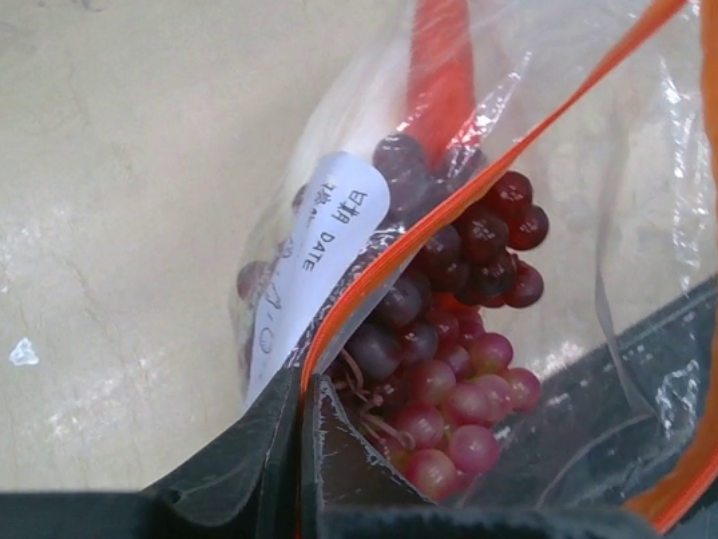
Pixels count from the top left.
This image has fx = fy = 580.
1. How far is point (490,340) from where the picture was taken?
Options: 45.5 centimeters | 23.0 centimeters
23.0 centimeters
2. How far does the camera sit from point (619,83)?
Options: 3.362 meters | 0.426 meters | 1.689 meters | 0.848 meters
0.426 meters
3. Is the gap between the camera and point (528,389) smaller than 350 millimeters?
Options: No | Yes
Yes
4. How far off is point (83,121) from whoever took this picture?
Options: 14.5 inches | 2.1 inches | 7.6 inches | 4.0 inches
14.5 inches
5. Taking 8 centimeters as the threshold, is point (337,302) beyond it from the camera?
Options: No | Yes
Yes
